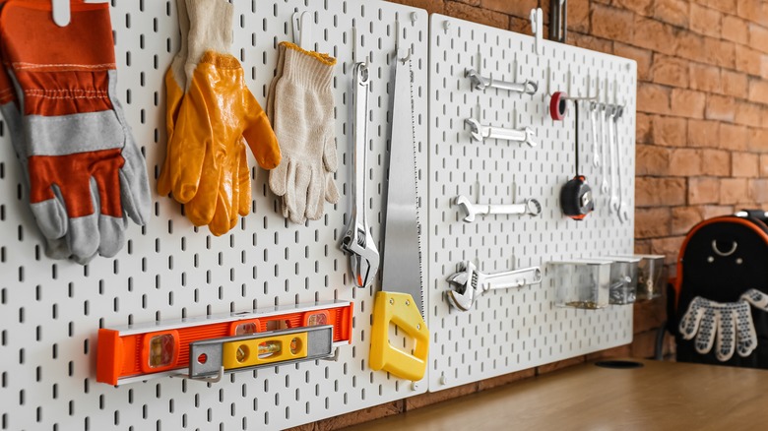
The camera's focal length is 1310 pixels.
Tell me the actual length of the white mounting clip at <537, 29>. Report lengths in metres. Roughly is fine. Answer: About 0.08 m, I think.
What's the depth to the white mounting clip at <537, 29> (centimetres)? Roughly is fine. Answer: The white mounting clip at <537, 29> sits about 217 cm away.
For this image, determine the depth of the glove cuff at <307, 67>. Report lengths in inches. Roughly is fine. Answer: Approximately 69 in.
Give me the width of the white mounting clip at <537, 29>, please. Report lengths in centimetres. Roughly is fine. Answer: 2 cm, roughly.
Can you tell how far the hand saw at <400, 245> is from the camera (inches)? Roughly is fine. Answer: Approximately 74 in.
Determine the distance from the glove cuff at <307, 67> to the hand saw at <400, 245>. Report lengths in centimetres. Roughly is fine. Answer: It comes to 31 cm.
